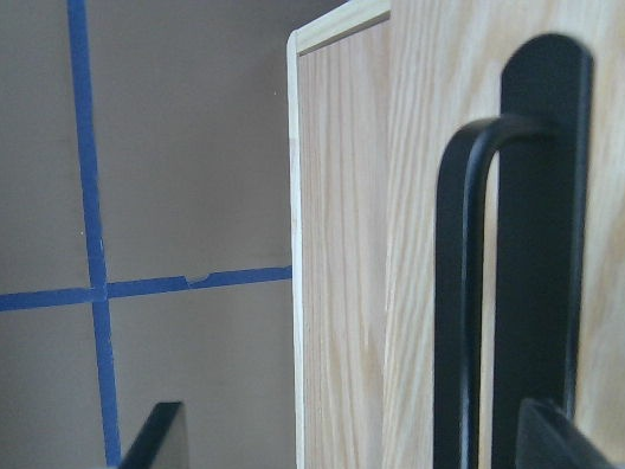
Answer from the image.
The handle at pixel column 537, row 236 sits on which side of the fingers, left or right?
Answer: right
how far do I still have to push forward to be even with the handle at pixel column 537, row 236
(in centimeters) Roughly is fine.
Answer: 2
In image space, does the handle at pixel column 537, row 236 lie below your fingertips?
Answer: no
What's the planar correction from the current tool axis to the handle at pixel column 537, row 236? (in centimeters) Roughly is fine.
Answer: 6 right and 5 up
